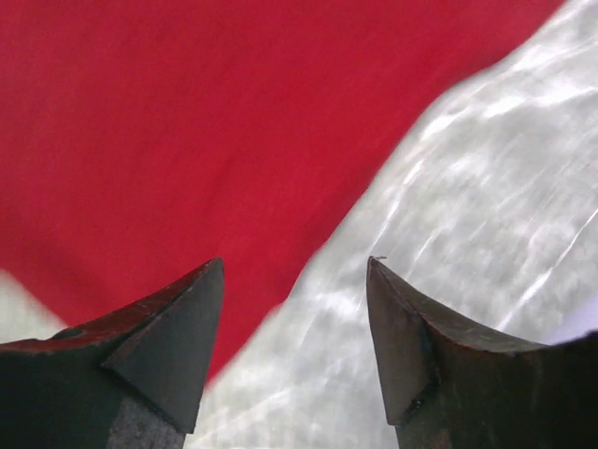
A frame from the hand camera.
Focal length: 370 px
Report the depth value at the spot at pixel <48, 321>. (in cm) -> Approximately 25.2 cm.
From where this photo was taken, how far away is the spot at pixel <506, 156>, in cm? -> Approximately 23.9 cm.
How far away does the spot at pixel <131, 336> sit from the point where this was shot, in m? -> Approximately 0.075 m.
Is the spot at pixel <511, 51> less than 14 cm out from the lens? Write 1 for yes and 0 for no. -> 0
